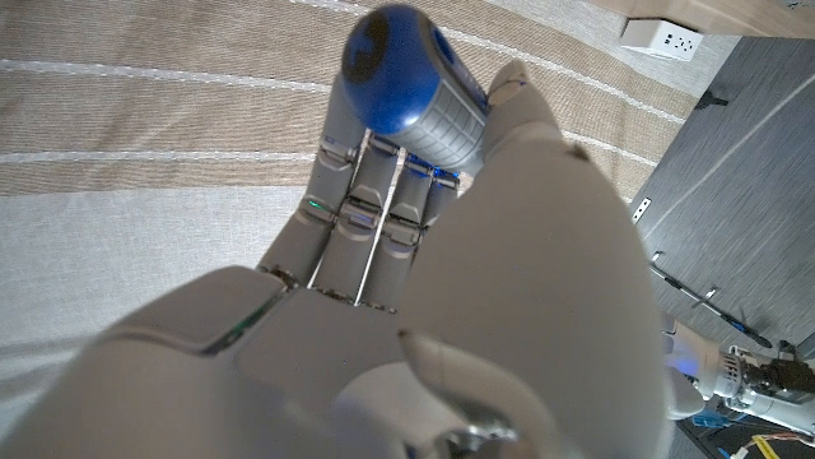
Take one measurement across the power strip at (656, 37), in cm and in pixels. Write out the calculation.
Physical size: about 14.7 cm
Opposite edges: (626, 29), (696, 48)
Apparent size = sqrt((696 - 626)^2 + (48 - 29)^2) = 73 px
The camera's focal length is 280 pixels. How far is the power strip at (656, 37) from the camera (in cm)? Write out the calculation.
Distance = focal length * physical size / apparent size = 280 * 14.7 / 73 = 56.4 cm
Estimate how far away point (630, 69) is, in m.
0.650
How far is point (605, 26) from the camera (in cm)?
57.9
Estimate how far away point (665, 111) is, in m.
0.732
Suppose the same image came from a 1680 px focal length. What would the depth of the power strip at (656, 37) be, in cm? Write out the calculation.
Distance = focal length * physical size / apparent size = 1680 * 14.7 / 73 = 338.3 cm
